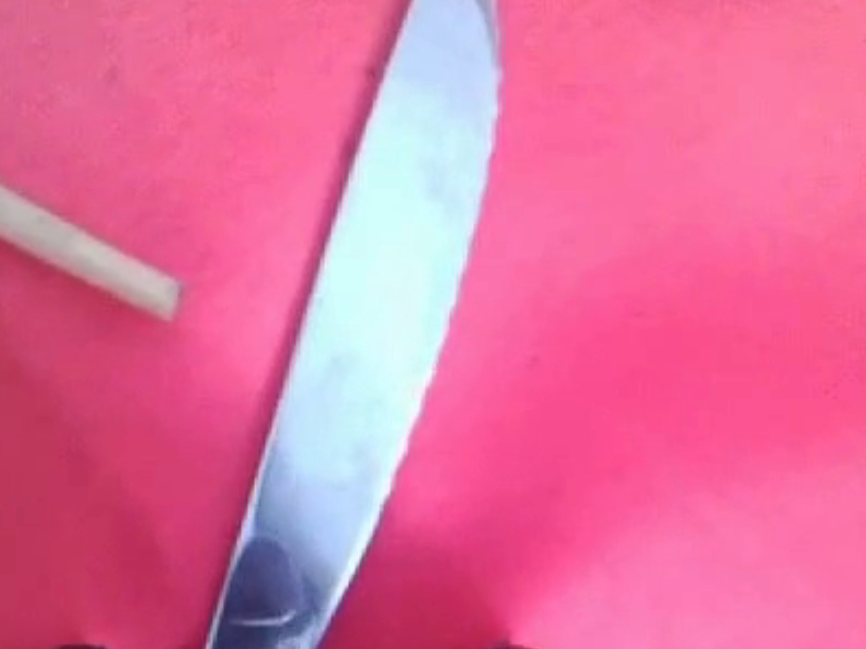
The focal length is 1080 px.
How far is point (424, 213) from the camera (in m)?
0.131
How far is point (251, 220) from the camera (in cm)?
13.0
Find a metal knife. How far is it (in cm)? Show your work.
Location: (406, 222)
Edges: (262, 460), (384, 497)
Size in pixels = √((384 - 262)² + (497 - 460)²) = 127 px
Physical size ≈ 1.5 cm
Distance from the camera = focal length × physical size / size in pixels = 1080 × 1.5 / 127 = 12.8 cm
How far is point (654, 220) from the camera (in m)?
0.132
